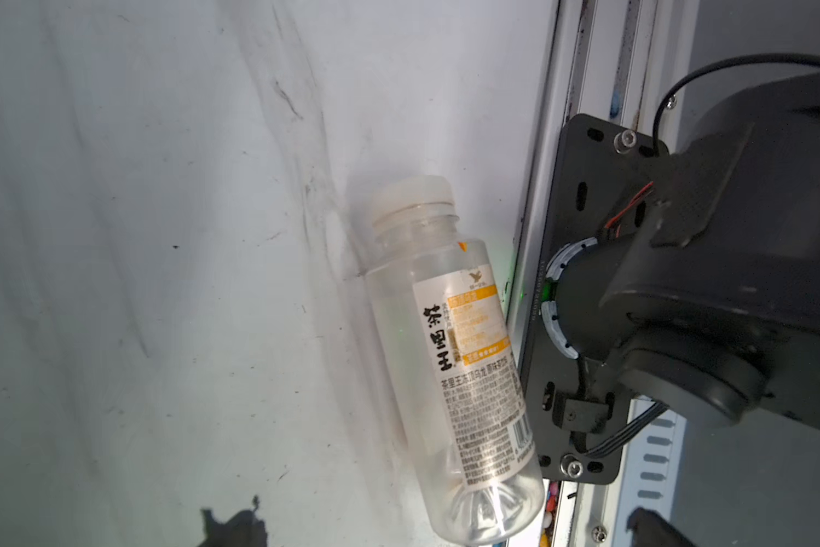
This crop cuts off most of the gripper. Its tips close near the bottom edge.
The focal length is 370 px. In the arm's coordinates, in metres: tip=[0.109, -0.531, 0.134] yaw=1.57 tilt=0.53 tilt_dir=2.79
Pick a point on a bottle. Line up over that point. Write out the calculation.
Bottle: at (432, 283)
Spot straight below the gripper: (421, 454)
Offset right in the image ≈ 0.003 m
Offset up in the image ≈ 0.067 m
Image right, in the arm's axes = (cos(yaw), sin(yaw)) = (cos(1.57), sin(1.57)) = (0.001, 1.000)
Image up, in the arm's axes = (-sin(yaw), cos(yaw)) = (-1.000, 0.001)
Move = offset right * image right + offset up * image up = 0.003 * (0.001, 1.000) + 0.067 * (-1.000, 0.001) = (-0.067, 0.003) m
Goal = tip + move = (0.109, -0.531) + (-0.067, 0.003) = (0.042, -0.528) m
Length of the move = sqrt((-0.067)^2 + 0.003^2) = 0.067 m
Lined up before the move (within 0.02 m)? 0.067 >= 0.02, so no
